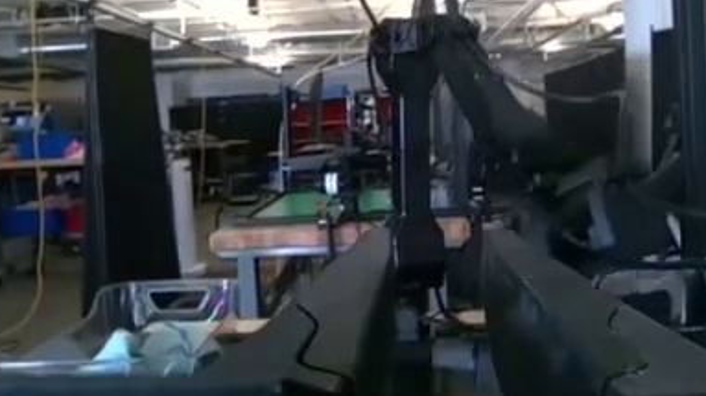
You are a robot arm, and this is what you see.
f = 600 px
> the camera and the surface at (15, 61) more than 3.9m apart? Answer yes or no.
Yes.
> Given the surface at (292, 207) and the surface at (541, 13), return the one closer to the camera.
The surface at (292, 207).
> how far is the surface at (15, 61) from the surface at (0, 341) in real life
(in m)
Approximately 2.81m.
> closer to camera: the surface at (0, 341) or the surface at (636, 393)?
The surface at (636, 393).
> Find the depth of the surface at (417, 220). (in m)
Approximately 0.72m.
